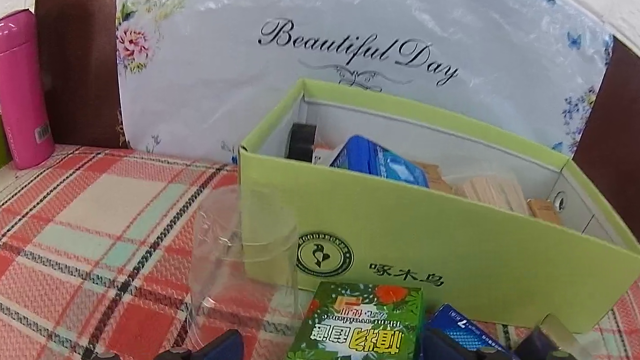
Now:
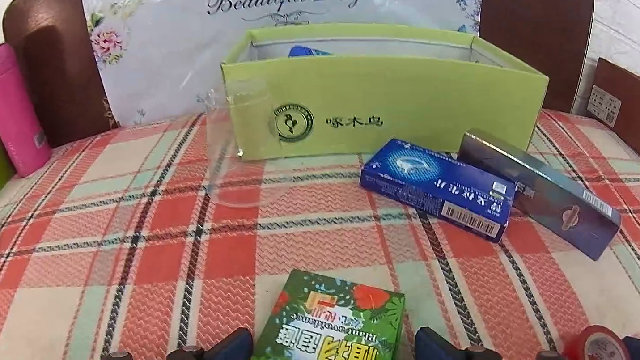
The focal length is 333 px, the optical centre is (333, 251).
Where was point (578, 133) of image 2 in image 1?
[639, 297]
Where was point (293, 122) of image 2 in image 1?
[324, 256]
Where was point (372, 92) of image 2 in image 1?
[444, 247]
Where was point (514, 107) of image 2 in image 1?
[600, 289]
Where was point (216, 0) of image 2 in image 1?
[272, 27]
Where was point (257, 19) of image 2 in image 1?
[318, 68]
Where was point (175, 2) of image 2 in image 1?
[221, 17]
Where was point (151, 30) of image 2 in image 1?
[186, 44]
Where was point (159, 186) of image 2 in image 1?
[134, 276]
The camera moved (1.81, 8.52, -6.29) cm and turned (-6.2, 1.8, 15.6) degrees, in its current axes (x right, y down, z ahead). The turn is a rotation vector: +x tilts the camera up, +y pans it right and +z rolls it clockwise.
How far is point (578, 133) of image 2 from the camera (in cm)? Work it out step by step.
Same point in image 1: (639, 297)
Lens distortion: too large to triangulate
Estimated depth ≈ 33.6 cm
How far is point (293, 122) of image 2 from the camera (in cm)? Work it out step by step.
Same point in image 1: (324, 256)
Lens distortion: too large to triangulate
Estimated depth ≈ 24.4 cm
